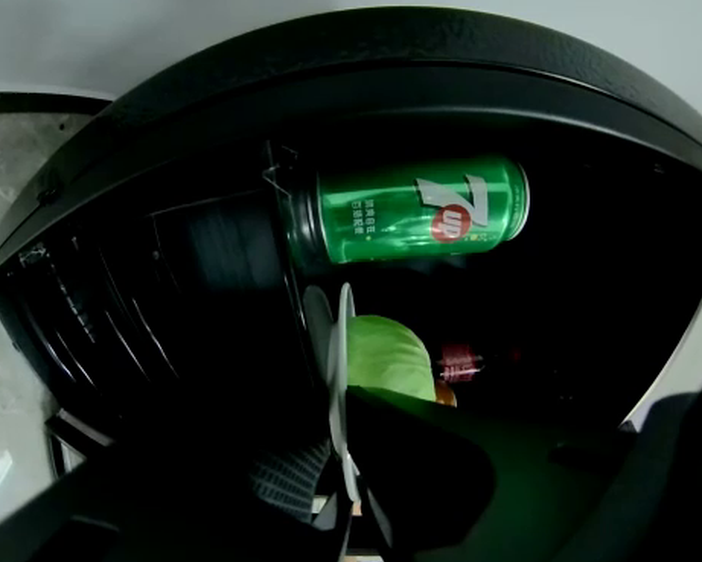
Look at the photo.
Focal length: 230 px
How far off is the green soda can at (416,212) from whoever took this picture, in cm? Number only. 10.0
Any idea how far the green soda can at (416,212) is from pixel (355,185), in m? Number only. 0.030
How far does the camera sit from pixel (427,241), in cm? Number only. 10.8
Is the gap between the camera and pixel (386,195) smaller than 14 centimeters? Yes
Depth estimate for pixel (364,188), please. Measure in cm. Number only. 9.8
